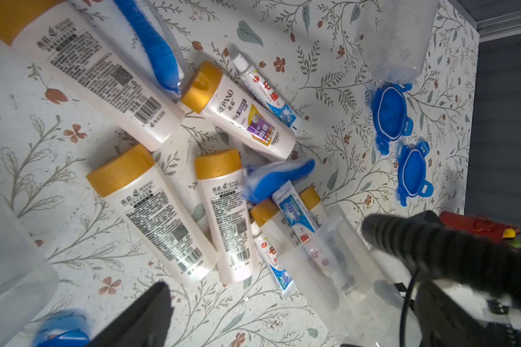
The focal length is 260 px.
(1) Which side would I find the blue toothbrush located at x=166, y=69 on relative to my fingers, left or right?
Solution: Left!
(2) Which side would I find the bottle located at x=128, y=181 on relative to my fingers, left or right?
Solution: Left!
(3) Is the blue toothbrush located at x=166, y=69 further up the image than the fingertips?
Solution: Yes.
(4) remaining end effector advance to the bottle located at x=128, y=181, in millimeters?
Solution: It's 96 mm.
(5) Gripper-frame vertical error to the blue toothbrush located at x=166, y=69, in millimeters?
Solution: Move 46 mm up.
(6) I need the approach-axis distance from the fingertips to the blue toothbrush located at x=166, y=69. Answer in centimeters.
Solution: 15.3 cm.
